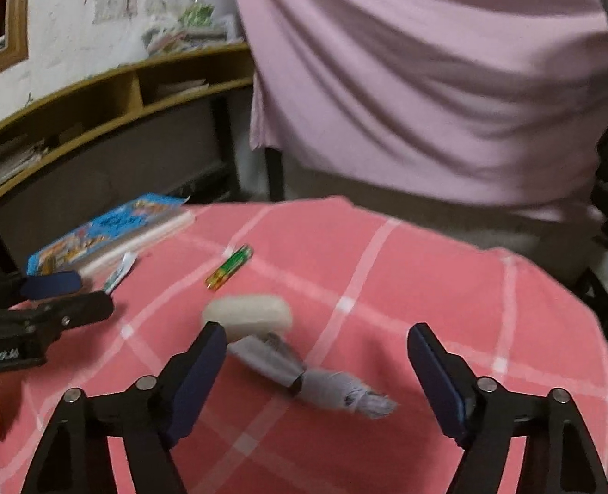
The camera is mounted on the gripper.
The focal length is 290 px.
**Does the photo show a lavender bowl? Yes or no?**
No.

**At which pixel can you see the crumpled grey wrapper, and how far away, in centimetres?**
(316, 376), 12.0 centimeters

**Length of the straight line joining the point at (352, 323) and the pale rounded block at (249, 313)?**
6.0 centimeters.

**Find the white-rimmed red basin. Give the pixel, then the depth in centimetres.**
No white-rimmed red basin visible.

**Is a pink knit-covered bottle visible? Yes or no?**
No.

